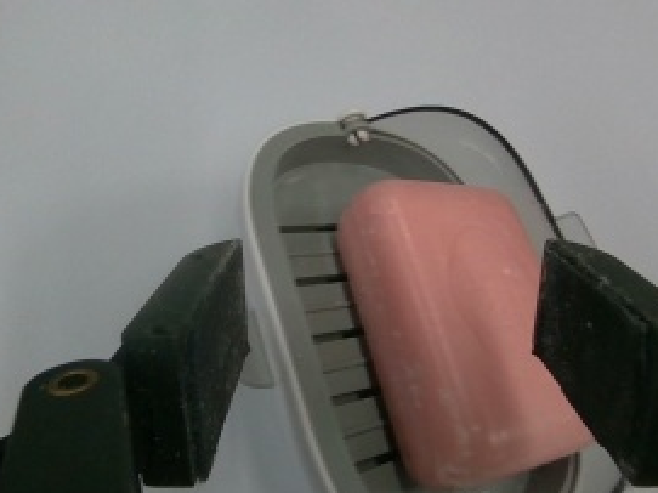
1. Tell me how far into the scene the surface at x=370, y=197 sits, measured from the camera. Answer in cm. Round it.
14 centimeters
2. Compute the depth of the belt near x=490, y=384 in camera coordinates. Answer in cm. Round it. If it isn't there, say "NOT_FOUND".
NOT_FOUND
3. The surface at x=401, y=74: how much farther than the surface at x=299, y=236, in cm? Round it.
9 centimeters
